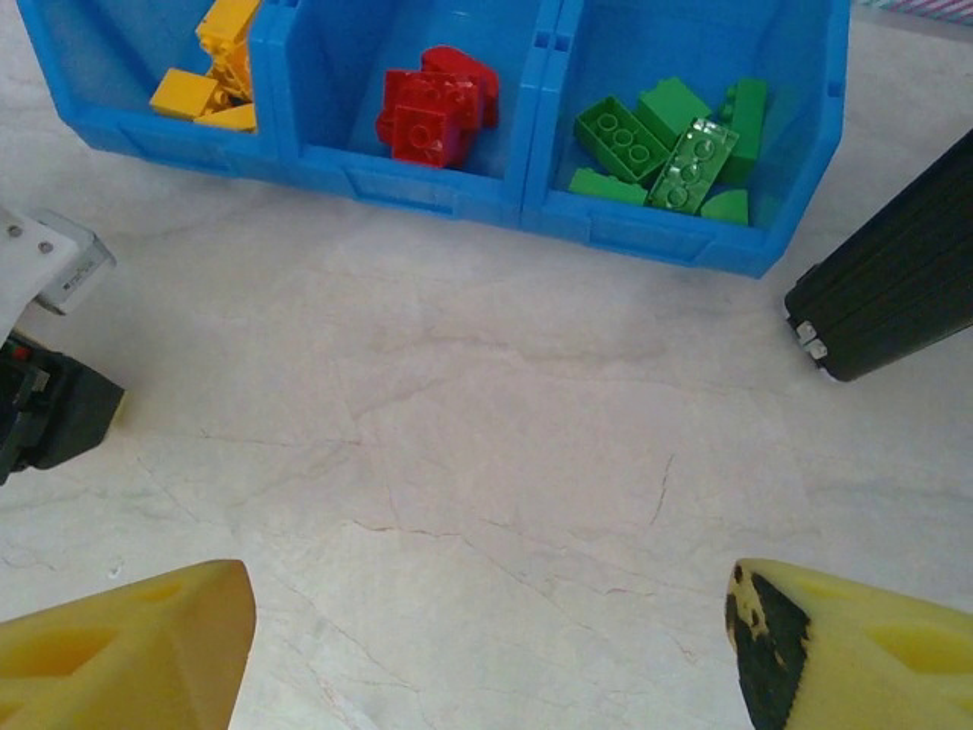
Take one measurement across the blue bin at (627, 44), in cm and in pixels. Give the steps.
True size ≈ 15.0 cm
Opposite edges: (542, 98), (837, 144)
Size in the image = √((837 − 542)² + (144 − 98)²) = 299 px
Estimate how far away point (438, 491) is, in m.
0.358
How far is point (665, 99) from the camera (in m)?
0.395
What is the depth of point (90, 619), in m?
0.071
